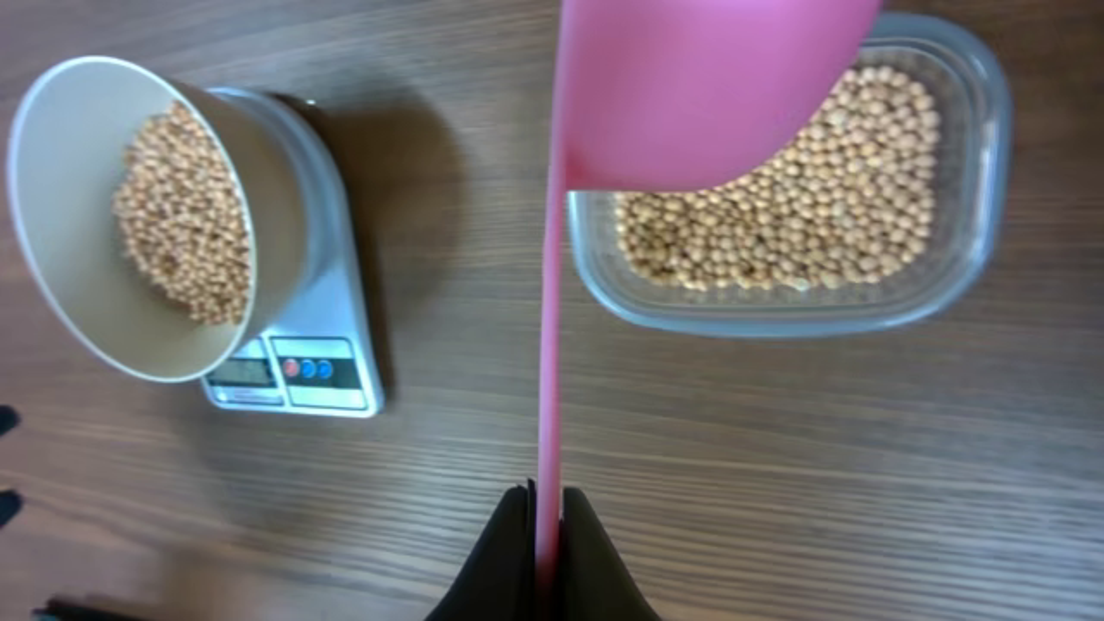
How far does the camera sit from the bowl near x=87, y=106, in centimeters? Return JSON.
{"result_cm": 29.9}
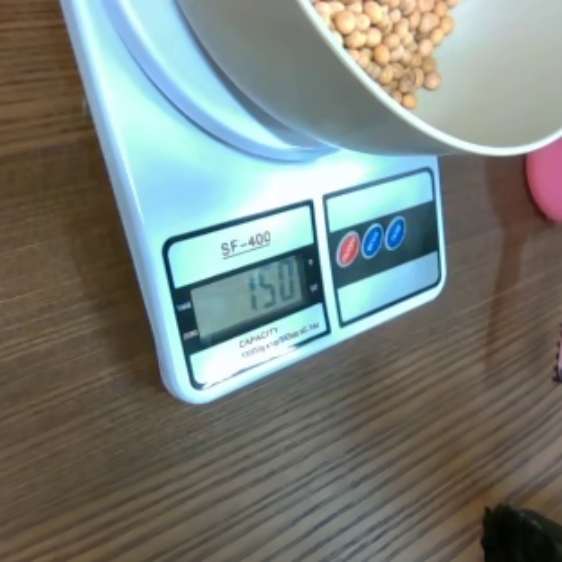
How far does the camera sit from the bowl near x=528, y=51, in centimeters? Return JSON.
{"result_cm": 20.2}
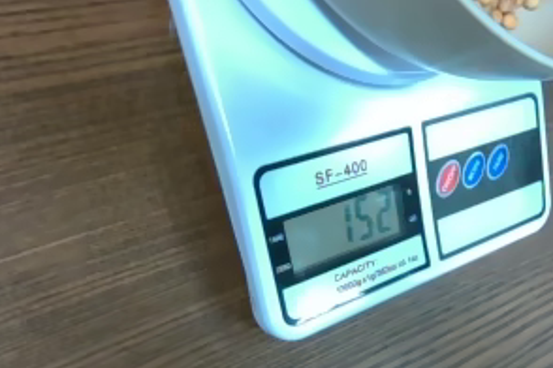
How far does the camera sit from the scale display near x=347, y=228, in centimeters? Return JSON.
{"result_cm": 21.4}
